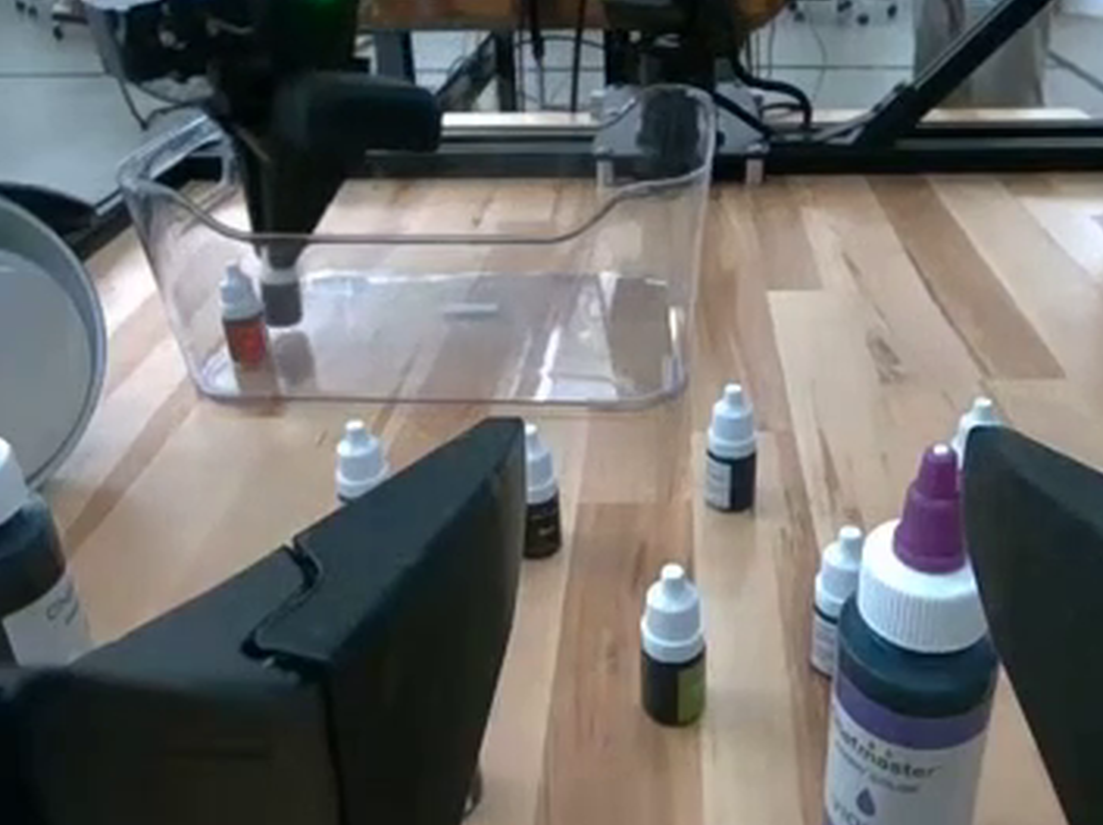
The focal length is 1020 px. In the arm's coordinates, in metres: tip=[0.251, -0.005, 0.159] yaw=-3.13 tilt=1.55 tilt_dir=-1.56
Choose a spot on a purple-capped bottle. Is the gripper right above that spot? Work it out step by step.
Purple-capped bottle: pixel (920, 660)
Where the gripper would land: below the picture
Error right in the picture ≈ 0.033 m
Error up in the picture ≈ 0.050 m
Picture right, in the arm's axes = (cos(yaw), sin(yaw)) = (cos(-3.13), sin(-3.13)) = (-1.000, -0.012)
Picture up, in the arm's axes = (-sin(yaw), cos(yaw)) = (0.012, -1.000)
Move = error right · picture right + error up · picture up = 0.033 · (-1.000, -0.012) + 0.050 · (0.012, -1.000) = (-0.032, -0.050) m
Goal = tip + move = (0.251, -0.005) + (-0.032, -0.050) = (0.219, -0.055) m
Distance to move = √((-0.032)² + (-0.050)²) = 0.059 m
Lined up (within 0.02 m)? 0.059 ≥ 0.02, so no
